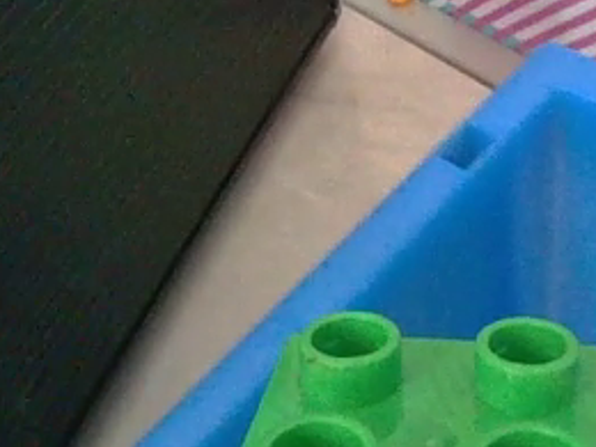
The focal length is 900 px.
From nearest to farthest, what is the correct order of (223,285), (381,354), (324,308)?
(381,354) → (324,308) → (223,285)

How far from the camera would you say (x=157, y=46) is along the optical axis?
0.256 metres

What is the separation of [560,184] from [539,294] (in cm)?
3.4

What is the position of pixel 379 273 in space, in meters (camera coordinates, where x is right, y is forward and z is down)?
(0.015, 0.167, 0.009)

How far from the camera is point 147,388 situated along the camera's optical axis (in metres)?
0.291

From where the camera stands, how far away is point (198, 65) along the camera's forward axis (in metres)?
0.279

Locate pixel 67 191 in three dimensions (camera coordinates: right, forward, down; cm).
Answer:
(-5.8, 23.7, -0.8)

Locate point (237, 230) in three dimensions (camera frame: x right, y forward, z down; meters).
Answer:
(-0.021, 0.324, 0.002)

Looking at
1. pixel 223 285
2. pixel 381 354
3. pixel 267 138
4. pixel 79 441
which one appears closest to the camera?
pixel 381 354

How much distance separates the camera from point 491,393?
0.082m

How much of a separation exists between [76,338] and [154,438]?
0.109m

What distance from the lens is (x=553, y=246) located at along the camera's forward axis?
0.211 m

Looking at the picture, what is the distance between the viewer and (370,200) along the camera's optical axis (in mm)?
324

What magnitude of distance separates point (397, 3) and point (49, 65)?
0.230m

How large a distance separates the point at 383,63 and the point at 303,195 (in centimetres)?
7.5

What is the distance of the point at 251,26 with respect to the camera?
0.304 m

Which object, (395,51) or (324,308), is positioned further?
(395,51)

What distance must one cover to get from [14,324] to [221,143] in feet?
0.330

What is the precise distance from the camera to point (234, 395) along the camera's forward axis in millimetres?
155

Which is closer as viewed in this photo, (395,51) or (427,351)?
(427,351)

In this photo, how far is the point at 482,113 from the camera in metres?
0.186

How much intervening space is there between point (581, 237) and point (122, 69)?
127 mm

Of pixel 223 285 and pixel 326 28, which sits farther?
pixel 326 28
